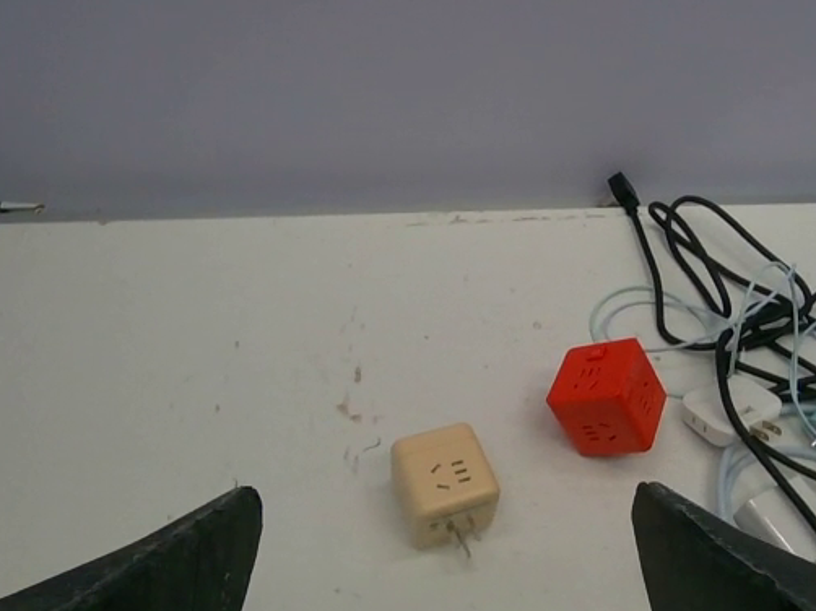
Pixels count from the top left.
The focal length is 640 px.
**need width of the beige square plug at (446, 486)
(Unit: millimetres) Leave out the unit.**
59

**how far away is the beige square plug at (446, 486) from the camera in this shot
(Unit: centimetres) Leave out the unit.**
38.5

